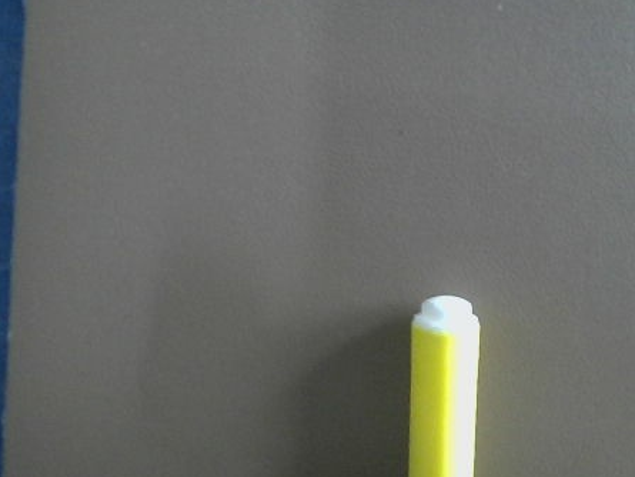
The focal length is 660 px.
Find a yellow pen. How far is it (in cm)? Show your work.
Position in the image: (445, 327)
Edge pixels: (410, 435), (475, 437)
Size in the image = √((475 − 410)² + (437 − 435)²) = 65 px
Actual size ≈ 1.5 cm
Depth = focal length × actual size / size in the image = 660 × 1.5 / 65 = 15.2 cm
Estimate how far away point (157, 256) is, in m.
0.161
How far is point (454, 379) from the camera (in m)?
0.152
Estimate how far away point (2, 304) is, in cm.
16.0
